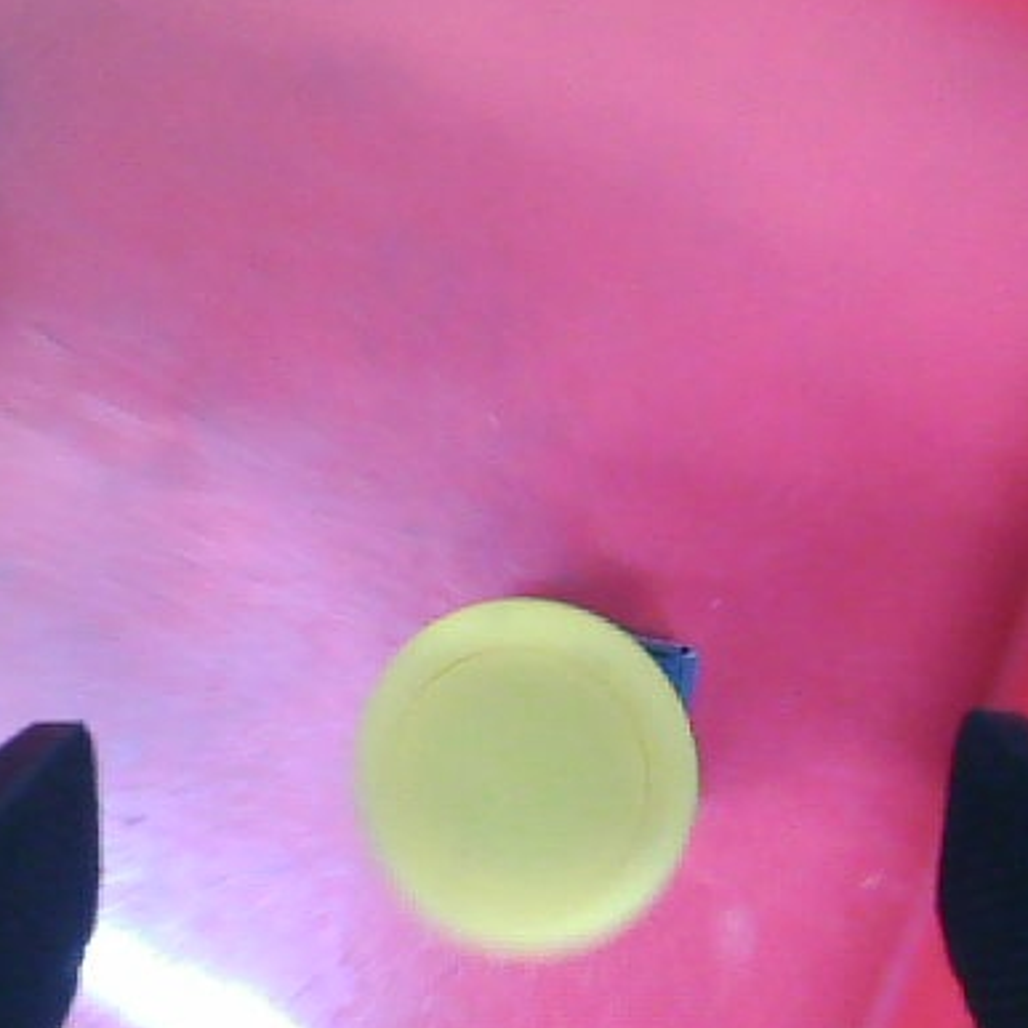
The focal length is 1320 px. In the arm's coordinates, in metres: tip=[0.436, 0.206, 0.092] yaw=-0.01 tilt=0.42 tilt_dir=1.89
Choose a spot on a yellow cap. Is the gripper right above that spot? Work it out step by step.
Yellow cap: pixel (531, 773)
Where the gripper would land: (553, 757)
Offset right in the picture ≈ -0.003 m
Offset up in the picture ≈ -0.002 m
Picture right, in the arm's axes = (cos(yaw), sin(yaw)) = (cos(-0.01), sin(-0.01)) = (1.000, -0.010)
Picture up, in the arm's axes = (-sin(yaw), cos(yaw)) = (0.010, 1.000)
Move = offset right · picture right + offset up · picture up = -0.003 · (1.000, -0.010) + (-0.002) · (0.010, 1.000) = (-0.003, -0.002) m
Goal = tip + move = (0.436, 0.206) + (-0.003, -0.002) = (0.433, 0.204) m
Length of the move = √((-0.003)² + (-0.002)²) = 0.004 m
Lined up (within 0.02 m)? 0.004 < 0.02, so yes
